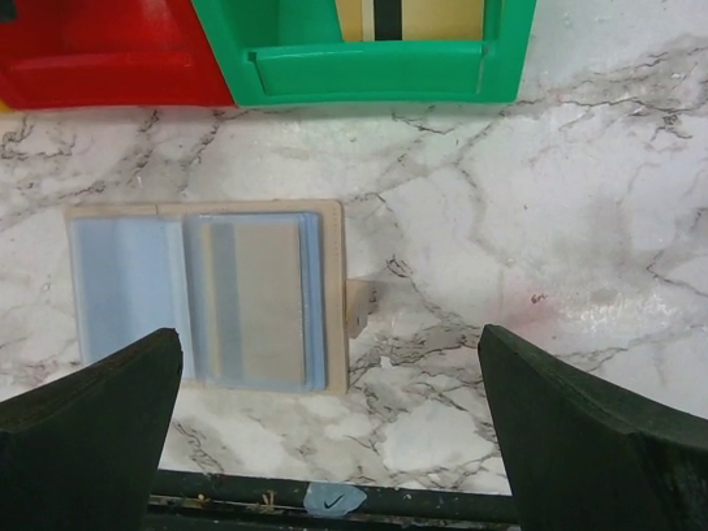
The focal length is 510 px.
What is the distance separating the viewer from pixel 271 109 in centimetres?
25.8

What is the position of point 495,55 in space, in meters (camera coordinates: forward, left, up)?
(0.189, -0.052, 0.078)

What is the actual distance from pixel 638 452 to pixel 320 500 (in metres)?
0.27

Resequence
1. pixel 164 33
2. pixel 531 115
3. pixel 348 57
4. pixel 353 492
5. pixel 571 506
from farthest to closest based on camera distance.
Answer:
1. pixel 353 492
2. pixel 164 33
3. pixel 531 115
4. pixel 348 57
5. pixel 571 506

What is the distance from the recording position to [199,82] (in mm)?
218

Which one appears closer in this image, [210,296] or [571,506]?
[571,506]

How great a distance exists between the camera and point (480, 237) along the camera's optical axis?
24.8 cm

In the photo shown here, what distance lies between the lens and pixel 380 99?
0.706ft

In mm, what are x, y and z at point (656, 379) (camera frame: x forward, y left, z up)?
(243, -145, -55)

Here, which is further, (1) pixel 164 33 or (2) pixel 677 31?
(1) pixel 164 33

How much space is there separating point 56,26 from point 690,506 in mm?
320

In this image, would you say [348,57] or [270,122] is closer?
[348,57]

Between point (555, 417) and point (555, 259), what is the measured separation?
16.2 cm

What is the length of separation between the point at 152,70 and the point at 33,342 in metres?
0.20

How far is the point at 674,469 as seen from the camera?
6.1 cm

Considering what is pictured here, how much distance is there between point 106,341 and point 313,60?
20.5 centimetres

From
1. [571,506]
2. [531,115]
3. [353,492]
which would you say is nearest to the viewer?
[571,506]

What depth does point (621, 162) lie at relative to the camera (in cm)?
23.1

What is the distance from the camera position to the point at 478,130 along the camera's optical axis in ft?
0.79

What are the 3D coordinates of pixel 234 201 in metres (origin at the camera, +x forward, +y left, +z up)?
(0.270, 0.063, 0.034)

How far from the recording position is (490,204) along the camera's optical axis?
9.64 inches

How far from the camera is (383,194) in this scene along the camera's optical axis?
10.00 inches

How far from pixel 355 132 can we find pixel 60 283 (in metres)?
0.20
